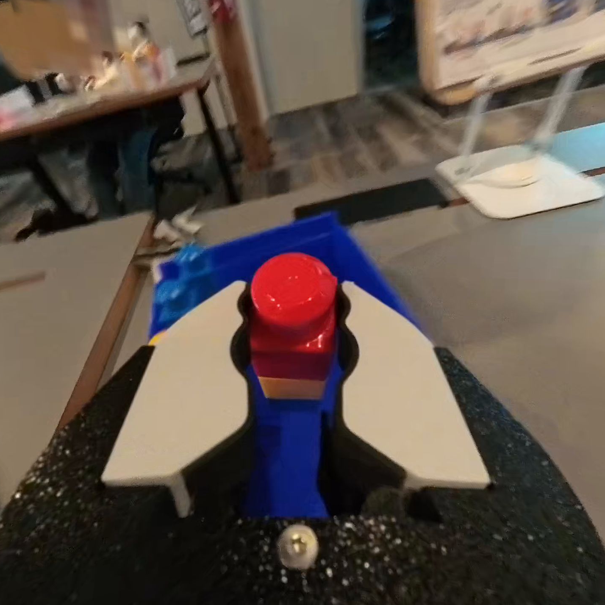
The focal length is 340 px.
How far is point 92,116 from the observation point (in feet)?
4.832

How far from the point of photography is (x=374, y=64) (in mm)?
3747

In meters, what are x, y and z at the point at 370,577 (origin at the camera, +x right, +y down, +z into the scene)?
(0.009, 0.038, 0.046)

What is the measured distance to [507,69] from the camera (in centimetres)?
44.9

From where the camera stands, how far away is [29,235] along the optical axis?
229.7 cm

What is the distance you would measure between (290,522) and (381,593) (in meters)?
0.015

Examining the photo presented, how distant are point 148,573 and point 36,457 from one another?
1.205 feet

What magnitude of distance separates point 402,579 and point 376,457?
22mm

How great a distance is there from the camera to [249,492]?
28.6 centimetres

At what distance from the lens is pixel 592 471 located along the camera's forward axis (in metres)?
0.259

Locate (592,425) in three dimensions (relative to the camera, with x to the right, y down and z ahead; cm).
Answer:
(23.5, 10.1, 28.2)

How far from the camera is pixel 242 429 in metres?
0.070

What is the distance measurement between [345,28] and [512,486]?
4.117 m

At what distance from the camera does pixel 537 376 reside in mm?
322

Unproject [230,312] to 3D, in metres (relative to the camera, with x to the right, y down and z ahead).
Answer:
(-0.023, 0.003, 0.107)

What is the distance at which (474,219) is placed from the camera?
516 millimetres
